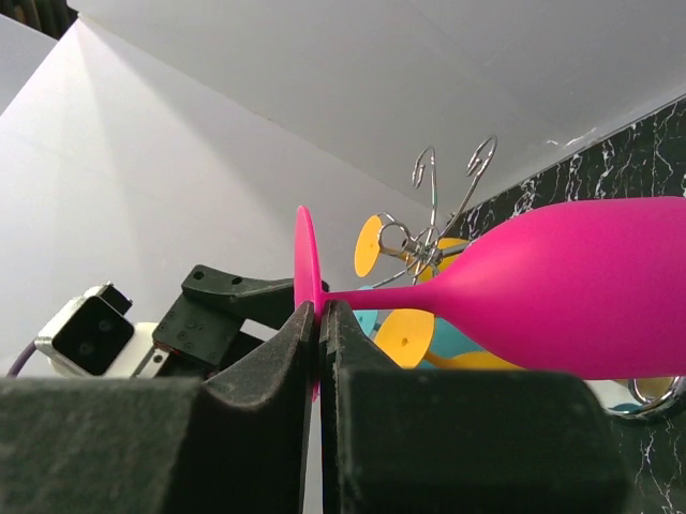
Measured from the camera, point x=354, y=236 is 998 millimeters away.
From the camera's viewpoint, the farther of point x=284, y=171 and point x=97, y=313 is point x=284, y=171.
Point x=47, y=21 lies at roughly 2693 millimeters from the camera.
Of the two, point x=108, y=25 and point x=166, y=421, the one nearest the camera is point x=166, y=421.
